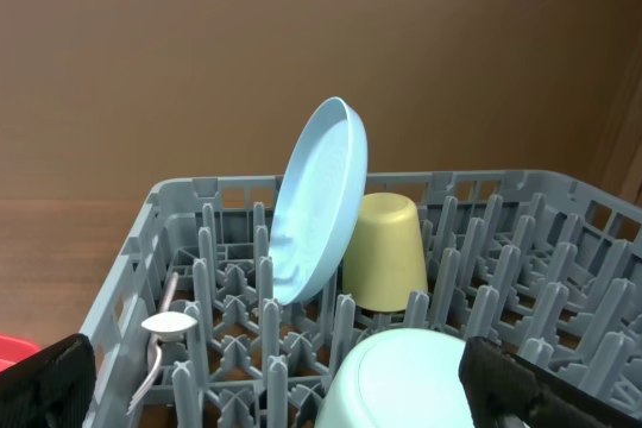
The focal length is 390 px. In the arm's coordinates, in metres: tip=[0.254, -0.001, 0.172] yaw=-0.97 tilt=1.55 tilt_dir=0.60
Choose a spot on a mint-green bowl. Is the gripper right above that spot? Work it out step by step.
Mint-green bowl: pixel (402, 381)
Going straight down, the gripper lands: below the image
Gap right in the image ≈ 0.065 m
Gap up in the image ≈ 0.072 m
Image right, in the arm's axes = (cos(yaw), sin(yaw)) = (cos(-0.97), sin(-0.97)) = (0.565, -0.825)
Image up, in the arm's axes = (-sin(yaw), cos(yaw)) = (0.825, 0.565)
Move = gap right × image right + gap up × image up = 0.065 × (0.565, -0.825) + 0.072 × (0.825, 0.565) = (0.096, -0.013) m
Target = tip + move = (0.254, -0.001) + (0.096, -0.013) = (0.350, -0.014) m
Distance to move = √(0.096² + (-0.013)²) = 0.097 m
Lined up (within 0.02 m)? 0.097 ≥ 0.02, so no
